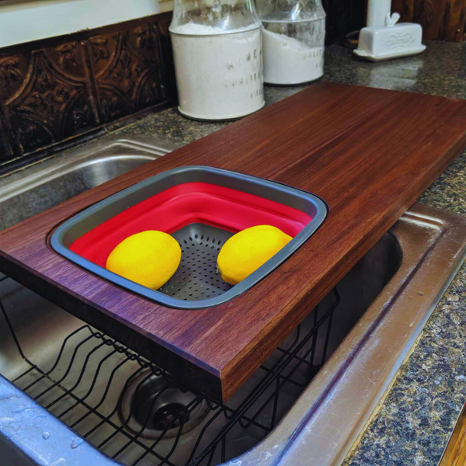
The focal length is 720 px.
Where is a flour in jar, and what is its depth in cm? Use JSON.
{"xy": [218, 71], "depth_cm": 105.3}
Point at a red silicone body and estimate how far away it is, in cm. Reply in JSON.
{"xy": [189, 213], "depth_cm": 87.9}
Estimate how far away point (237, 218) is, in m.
0.854
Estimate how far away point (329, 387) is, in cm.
64.9
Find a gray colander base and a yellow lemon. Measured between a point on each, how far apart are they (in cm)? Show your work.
Gray colander base: pixel (198, 263), depth ≈ 82.1 cm
Yellow lemon: pixel (146, 259), depth ≈ 75.1 cm
Gap in the image plane ≈ 5.1 cm
Depth gap = 82.1 − 75.1 = 7.0 cm
Distance = √(gap in the image plane² + depth gap²) = √(5.1² + 7.0²) = 8.7 cm
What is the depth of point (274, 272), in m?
0.695
